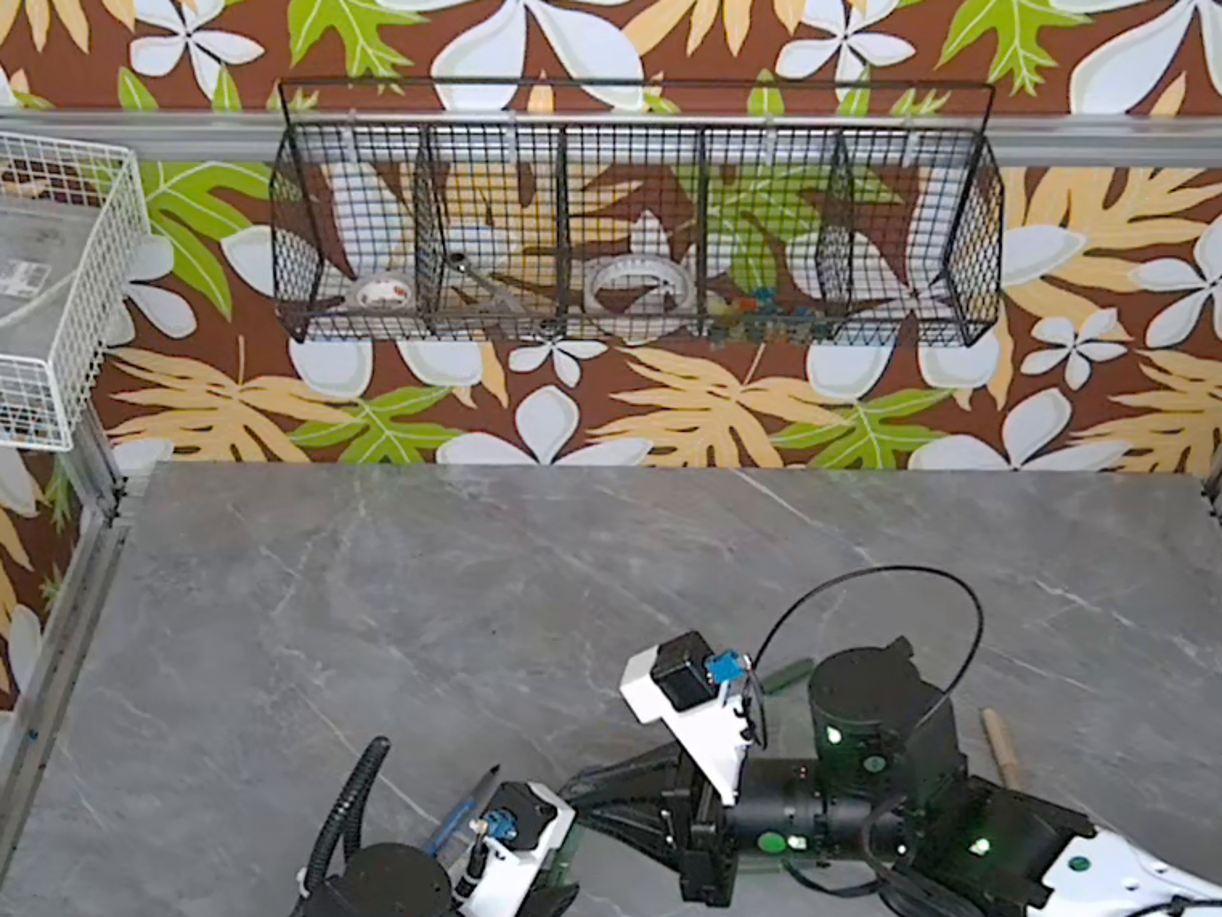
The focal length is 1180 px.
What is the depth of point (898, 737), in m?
0.574
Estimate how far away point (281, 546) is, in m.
1.188
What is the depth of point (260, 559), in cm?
117.3
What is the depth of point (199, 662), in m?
1.096
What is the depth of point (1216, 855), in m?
0.967
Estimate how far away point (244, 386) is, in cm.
117.2
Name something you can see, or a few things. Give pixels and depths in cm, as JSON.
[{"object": "black wire basket", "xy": [484, 209], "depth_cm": 101.5}]
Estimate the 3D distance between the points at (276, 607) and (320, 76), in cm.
47.9
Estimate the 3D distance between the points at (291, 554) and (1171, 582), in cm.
87.3
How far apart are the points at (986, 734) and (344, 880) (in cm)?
64.5
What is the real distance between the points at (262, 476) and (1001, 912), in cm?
93.5
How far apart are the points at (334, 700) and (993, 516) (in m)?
0.697
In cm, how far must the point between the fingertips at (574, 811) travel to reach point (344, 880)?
16.9
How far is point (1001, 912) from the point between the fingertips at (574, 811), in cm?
25.6
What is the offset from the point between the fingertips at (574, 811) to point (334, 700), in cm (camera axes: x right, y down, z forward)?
-22.7, -3.8, 35.4
